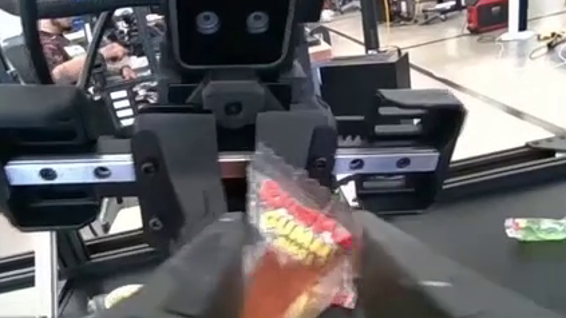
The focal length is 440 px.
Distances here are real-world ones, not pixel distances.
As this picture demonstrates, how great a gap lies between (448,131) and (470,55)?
15.314ft

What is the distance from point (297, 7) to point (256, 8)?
15 mm

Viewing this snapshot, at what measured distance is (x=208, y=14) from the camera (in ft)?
0.51

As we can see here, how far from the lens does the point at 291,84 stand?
0.573ft

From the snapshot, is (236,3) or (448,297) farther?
(236,3)

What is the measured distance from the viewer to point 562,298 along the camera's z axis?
1.382 ft

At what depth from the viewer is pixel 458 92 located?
3.45m

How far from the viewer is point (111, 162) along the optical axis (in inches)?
6.31

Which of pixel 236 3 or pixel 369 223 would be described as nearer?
pixel 369 223

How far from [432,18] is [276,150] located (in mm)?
5693

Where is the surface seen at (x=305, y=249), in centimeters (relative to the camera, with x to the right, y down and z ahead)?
(0.5, 2.1, 10.0)

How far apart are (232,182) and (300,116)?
0.03m

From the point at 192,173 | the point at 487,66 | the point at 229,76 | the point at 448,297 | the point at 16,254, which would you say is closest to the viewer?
the point at 448,297

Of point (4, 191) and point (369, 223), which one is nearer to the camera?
point (369, 223)

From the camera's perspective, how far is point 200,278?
0.228ft

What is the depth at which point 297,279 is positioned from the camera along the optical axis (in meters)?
0.10

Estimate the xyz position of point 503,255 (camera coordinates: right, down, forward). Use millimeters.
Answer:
(240, 106, 488)

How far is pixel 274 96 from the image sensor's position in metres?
0.17

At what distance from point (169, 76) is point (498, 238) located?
1.545 feet

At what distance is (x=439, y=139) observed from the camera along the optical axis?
19.0 cm

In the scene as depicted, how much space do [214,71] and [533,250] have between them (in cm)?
45.6

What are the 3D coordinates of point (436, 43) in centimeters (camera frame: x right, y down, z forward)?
(169.9, -128.6, 494.9)

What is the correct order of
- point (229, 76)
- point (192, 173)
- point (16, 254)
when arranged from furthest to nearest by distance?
point (16, 254) > point (229, 76) > point (192, 173)
